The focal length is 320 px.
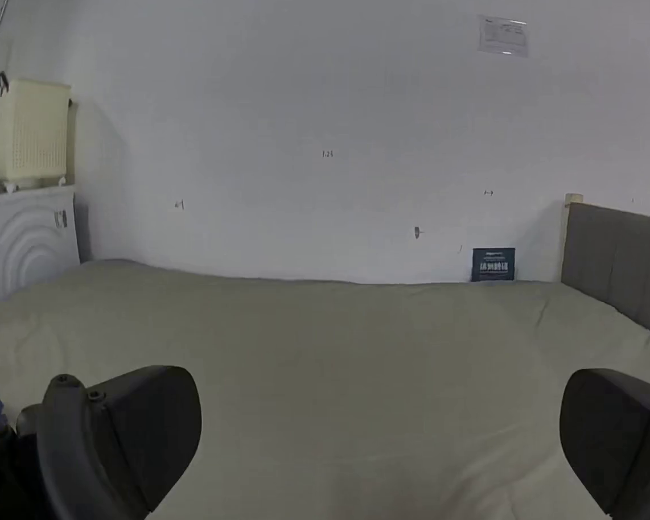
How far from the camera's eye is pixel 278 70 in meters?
1.09

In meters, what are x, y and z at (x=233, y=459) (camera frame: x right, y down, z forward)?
(-0.143, 0.290, 0.411)

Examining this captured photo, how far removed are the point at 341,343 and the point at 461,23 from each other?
1.19 m

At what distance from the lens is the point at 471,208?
3.602 feet

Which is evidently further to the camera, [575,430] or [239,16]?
[239,16]

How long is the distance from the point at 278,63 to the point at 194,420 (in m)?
1.28

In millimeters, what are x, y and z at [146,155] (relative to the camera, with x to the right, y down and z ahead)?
(-819, -429, 1281)

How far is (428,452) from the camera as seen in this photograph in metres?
0.41

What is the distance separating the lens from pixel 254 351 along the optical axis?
0.71 metres

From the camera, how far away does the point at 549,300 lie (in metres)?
0.85

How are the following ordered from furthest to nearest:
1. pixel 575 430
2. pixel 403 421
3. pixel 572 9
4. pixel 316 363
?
pixel 572 9
pixel 316 363
pixel 403 421
pixel 575 430

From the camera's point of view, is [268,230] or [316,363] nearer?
[316,363]

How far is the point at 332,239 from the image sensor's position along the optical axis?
121.6cm

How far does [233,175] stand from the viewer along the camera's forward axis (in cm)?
122.6

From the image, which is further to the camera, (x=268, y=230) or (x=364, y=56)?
(x=268, y=230)

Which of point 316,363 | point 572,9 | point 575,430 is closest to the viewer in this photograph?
point 575,430

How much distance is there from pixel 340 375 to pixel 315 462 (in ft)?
0.73

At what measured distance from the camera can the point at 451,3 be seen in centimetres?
89.8

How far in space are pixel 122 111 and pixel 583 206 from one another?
1981 mm

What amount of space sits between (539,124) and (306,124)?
0.90 metres

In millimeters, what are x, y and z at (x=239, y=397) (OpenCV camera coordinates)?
(-161, 250, 553)

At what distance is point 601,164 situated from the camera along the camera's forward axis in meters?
0.94

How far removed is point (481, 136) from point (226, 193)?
101.2 centimetres
